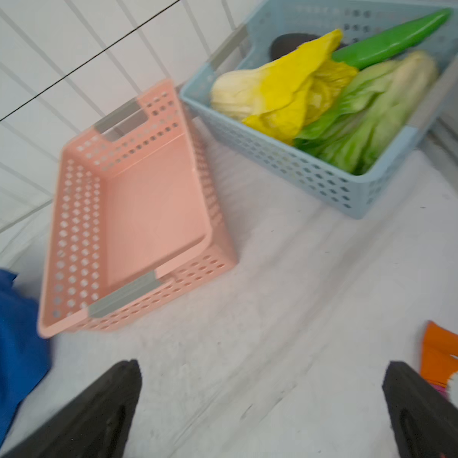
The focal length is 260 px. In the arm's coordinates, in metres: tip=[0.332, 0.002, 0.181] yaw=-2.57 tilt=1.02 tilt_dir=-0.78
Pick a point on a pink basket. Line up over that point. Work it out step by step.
Pink basket: pixel (139, 239)
Going straight down, the gripper lands at: (322, 383)
Offset right in the picture ≈ -0.250 m
Offset up in the picture ≈ 0.175 m
Picture right, in the arm's axes = (cos(yaw), sin(yaw)) = (cos(-2.57), sin(-2.57)) = (-0.841, -0.541)
Picture up, in the arm's axes = (-sin(yaw), cos(yaw)) = (0.541, -0.841)
Move = offset right * picture right + offset up * picture up = -0.250 * (-0.841, -0.541) + 0.175 * (0.541, -0.841) = (0.305, -0.012) m
New position = tip + move = (0.332, 0.002) + (0.305, -0.012) = (0.637, -0.010) m
Distance to move = sqrt(0.305^2 + (-0.012)^2) = 0.305 m
Lined up to begin with (within 0.02 m)? 0.305 >= 0.02, so no
